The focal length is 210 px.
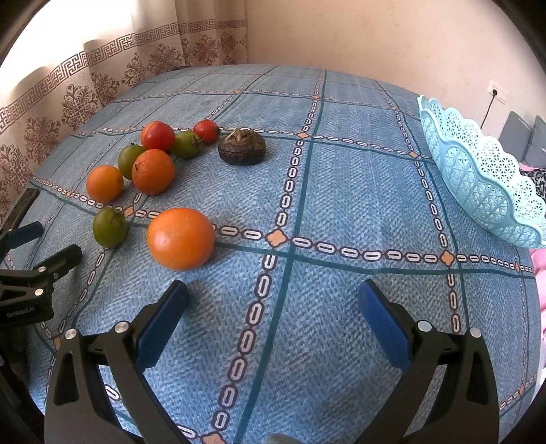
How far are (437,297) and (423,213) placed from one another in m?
0.07

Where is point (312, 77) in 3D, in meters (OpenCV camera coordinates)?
(0.089, -0.313, 0.361)

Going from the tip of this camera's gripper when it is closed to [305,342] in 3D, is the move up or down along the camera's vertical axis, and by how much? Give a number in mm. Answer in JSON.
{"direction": "down", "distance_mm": 24}

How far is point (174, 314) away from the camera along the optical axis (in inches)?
3.48

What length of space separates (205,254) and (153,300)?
4.6 cm

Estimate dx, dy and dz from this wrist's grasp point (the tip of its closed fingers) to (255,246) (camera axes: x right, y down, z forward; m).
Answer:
(-0.010, -0.023, 0.001)

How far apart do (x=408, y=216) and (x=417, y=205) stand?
0.062ft

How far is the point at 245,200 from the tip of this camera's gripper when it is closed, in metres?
0.06

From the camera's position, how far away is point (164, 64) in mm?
503

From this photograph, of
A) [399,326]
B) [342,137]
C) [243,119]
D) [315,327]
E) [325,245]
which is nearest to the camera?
[399,326]

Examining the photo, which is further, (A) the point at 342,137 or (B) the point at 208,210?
(A) the point at 342,137

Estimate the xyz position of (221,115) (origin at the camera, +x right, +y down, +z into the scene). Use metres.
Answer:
(-0.063, -0.141, 0.242)

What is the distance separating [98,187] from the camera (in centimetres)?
13.8

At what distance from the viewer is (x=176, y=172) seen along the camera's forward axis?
6.87 inches

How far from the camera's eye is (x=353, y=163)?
17.7 cm

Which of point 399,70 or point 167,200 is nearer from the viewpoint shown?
point 167,200

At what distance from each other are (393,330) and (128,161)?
0.22 m

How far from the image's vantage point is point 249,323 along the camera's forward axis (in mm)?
102

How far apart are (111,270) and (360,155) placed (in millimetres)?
235

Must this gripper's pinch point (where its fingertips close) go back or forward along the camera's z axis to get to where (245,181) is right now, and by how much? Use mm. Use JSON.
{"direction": "forward", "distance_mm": 35}

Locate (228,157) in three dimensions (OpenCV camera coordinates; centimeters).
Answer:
(-3.5, -5.6, 16.8)

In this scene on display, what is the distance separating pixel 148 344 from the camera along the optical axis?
61 millimetres

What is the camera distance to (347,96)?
284 millimetres

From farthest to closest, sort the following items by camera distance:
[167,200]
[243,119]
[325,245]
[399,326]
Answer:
1. [243,119]
2. [167,200]
3. [325,245]
4. [399,326]

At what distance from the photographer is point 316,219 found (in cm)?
14.2

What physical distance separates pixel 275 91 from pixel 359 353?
348mm
